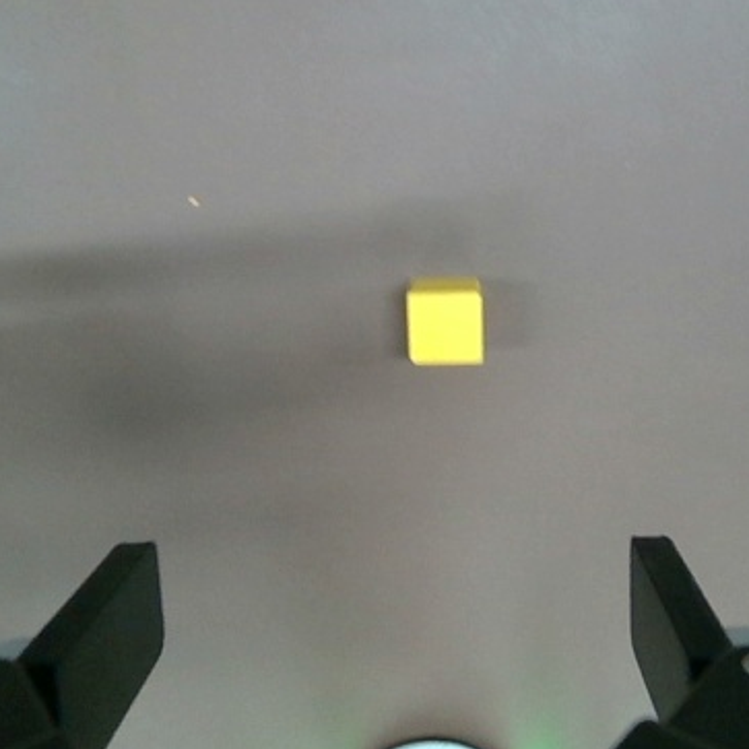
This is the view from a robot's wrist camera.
Q1. How far does the hand have to reach forward to get level with the yellow block?
A1. approximately 14.9 inches

Q2. need to line the fingers up with the yellow block, which way, left or right?
A2. right

